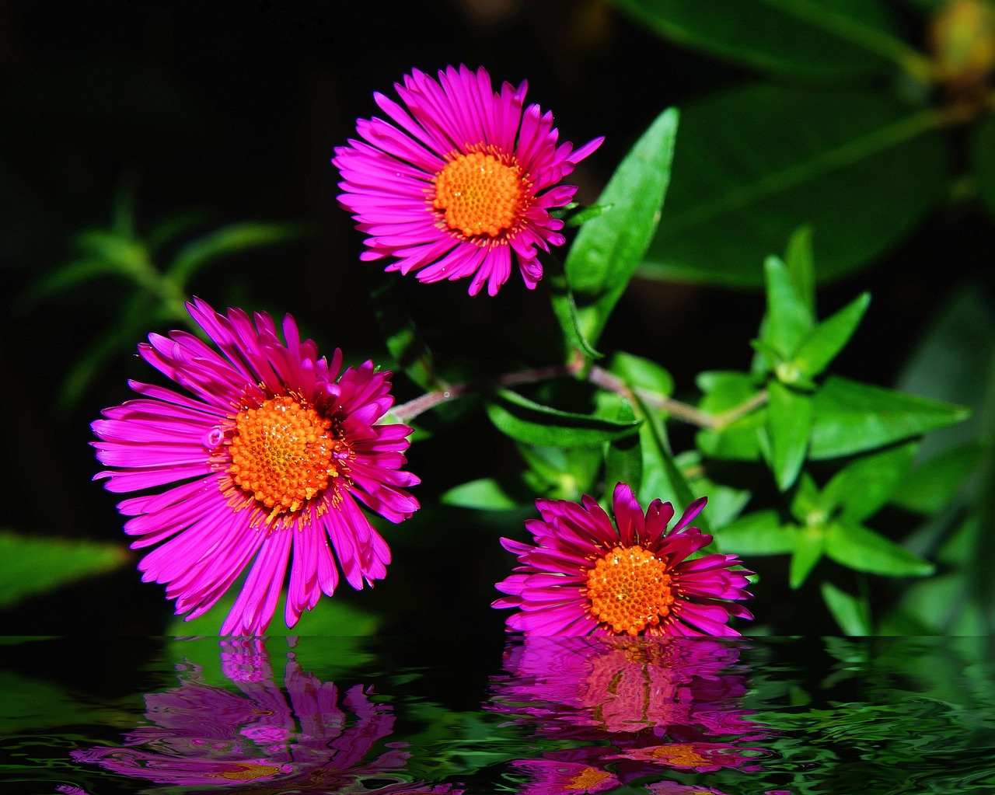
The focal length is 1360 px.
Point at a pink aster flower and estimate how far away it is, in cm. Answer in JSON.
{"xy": [254, 468], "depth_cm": 16.5}
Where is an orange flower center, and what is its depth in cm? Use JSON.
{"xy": [283, 453], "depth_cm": 16.2}
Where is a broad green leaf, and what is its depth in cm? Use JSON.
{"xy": [794, 182], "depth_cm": 25.5}
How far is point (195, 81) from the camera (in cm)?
32.7
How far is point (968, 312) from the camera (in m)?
0.271
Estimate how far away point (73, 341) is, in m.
0.320
